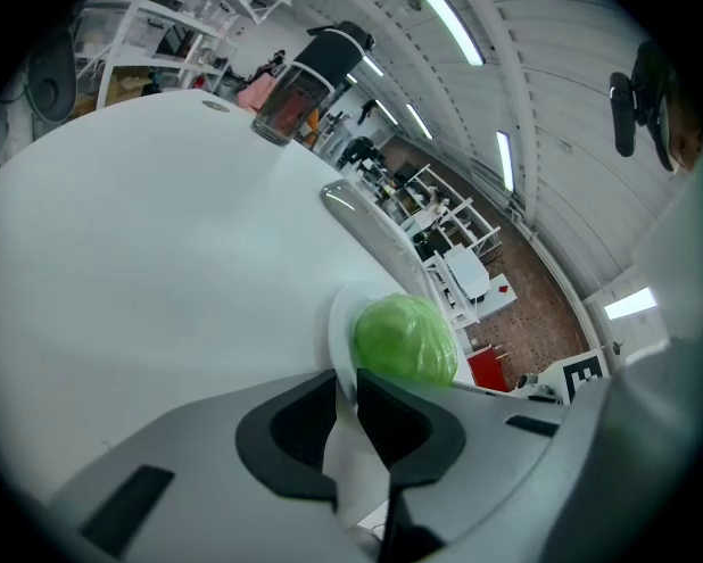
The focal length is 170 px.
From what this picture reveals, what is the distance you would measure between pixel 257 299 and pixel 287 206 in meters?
0.124

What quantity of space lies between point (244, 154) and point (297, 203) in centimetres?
10.1

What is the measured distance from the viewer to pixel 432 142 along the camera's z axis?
4.453 m

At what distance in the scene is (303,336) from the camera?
0.111m

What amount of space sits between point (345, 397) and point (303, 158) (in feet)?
1.318

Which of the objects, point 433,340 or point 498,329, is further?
point 498,329

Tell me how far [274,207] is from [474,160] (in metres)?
4.982

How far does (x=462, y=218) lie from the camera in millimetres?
3558

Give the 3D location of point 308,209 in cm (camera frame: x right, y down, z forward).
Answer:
(-5.4, -9.2, 20.8)

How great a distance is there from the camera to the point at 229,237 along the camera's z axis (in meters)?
0.106

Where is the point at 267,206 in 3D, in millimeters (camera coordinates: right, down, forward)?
(-83, -75, 153)

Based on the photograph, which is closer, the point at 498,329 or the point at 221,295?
the point at 221,295

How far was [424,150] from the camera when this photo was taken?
15.841 ft

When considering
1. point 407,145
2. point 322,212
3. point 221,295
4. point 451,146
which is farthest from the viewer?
point 407,145

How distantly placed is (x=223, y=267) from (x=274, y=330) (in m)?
0.051

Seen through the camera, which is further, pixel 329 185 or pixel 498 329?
pixel 498 329

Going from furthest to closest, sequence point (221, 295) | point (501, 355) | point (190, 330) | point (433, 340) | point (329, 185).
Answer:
1. point (501, 355)
2. point (329, 185)
3. point (433, 340)
4. point (221, 295)
5. point (190, 330)

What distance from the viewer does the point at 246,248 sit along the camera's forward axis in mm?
112

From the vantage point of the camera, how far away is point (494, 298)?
2533 mm

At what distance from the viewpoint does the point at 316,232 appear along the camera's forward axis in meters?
0.192

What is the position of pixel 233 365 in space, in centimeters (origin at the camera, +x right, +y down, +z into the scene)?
(-5.9, 4.2, 7.1)

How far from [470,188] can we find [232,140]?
5.338 meters

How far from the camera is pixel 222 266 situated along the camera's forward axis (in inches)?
3.63
